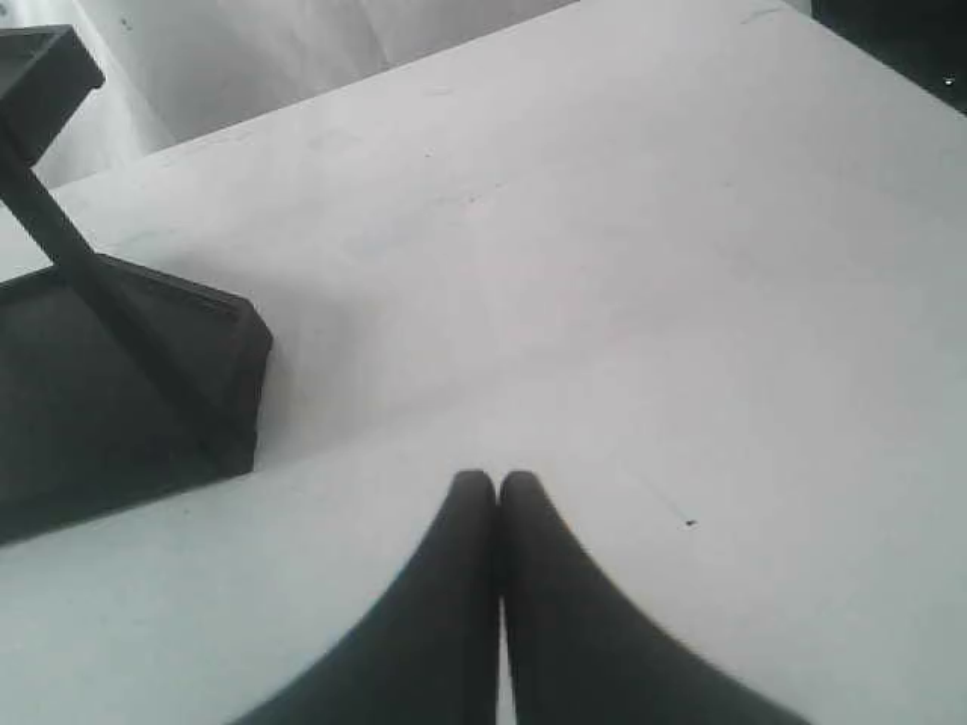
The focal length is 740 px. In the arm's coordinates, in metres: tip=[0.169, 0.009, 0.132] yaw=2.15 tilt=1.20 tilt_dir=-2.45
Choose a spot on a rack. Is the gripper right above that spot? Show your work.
Rack: at (151, 363)
Spot straight below the gripper: below the picture
Gap right in the picture: about -0.157 m
Gap up in the picture: about 0.151 m
Picture right, in the arm's axes = (cos(yaw), sin(yaw)) = (cos(2.15), sin(2.15)) = (-0.547, 0.837)
Picture up, in the arm's axes = (-sin(yaw), cos(yaw)) = (-0.837, -0.547)
Move = gap right * picture right + gap up * picture up = -0.157 * (-0.547, 0.837) + 0.151 * (-0.837, -0.547) = (-0.041, -0.214) m
Goal = tip + move = (0.169, 0.009) + (-0.041, -0.214) = (0.128, -0.205) m
Distance to move = sqrt((-0.041)^2 + (-0.214)^2) = 0.218 m
Lined up (within 0.02 m)? 0.218 >= 0.02, so no
